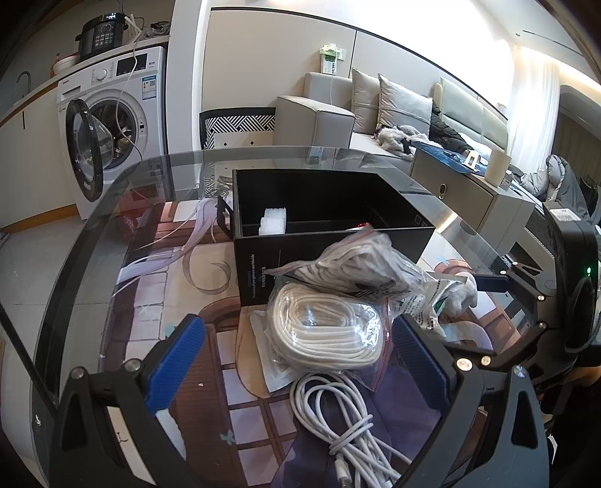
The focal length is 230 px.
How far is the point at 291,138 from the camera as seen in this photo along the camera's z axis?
1.156 m

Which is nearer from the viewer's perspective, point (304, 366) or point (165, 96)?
point (304, 366)

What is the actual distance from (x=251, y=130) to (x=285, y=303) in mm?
1616

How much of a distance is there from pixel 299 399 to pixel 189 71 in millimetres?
1164

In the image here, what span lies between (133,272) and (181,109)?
981mm

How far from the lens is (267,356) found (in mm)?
154

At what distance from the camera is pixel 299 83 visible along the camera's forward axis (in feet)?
4.306

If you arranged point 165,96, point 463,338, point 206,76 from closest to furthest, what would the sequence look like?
point 463,338
point 165,96
point 206,76

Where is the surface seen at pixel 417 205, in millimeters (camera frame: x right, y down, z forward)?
(229, -84, 398)

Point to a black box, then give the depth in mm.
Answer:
(319, 210), 284 mm

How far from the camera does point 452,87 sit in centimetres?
138.3

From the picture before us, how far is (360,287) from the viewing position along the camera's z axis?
0.511 feet

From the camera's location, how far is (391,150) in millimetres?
1081

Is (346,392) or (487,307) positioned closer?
(346,392)

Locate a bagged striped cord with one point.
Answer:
(361, 266)

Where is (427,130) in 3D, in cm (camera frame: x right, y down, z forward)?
(89.5, -82.9, 126.7)

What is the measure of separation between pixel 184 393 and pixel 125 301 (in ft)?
0.354

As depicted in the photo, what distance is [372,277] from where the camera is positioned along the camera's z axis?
0.148 meters

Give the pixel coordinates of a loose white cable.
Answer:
(337, 412)

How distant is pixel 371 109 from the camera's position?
1.264 meters
